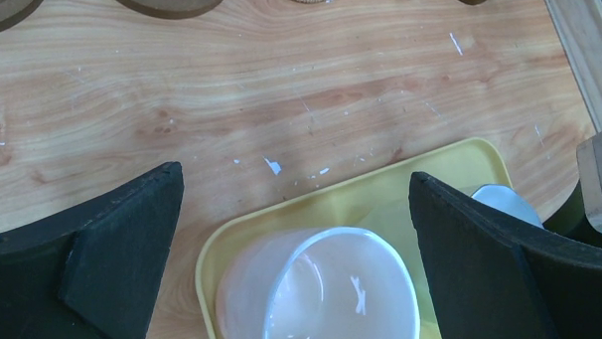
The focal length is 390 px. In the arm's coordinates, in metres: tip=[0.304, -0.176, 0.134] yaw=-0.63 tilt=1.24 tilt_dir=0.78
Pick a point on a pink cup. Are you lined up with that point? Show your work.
Pink cup: at (320, 293)
Spot straight below the gripper: (213, 208)
Offset right in the image ≈ 0.073 m
Offset up in the image ≈ -0.051 m
Image right, in the arm's axes = (cos(yaw), sin(yaw)) = (cos(-0.63), sin(-0.63)) = (0.808, -0.589)
Image up, in the arm's axes = (-sin(yaw), cos(yaw)) = (0.589, 0.808)
Move = offset right × image right + offset up × image up = 0.073 × (0.808, -0.589) + (-0.051) × (0.589, 0.808) = (0.029, -0.084) m
Target = tip + move = (0.304, -0.176) + (0.029, -0.084) = (0.333, -0.260) m
Distance to move = √(0.029² + (-0.084)²) = 0.089 m
Lined up (within 0.02 m)? 0.089 ≥ 0.02, so no
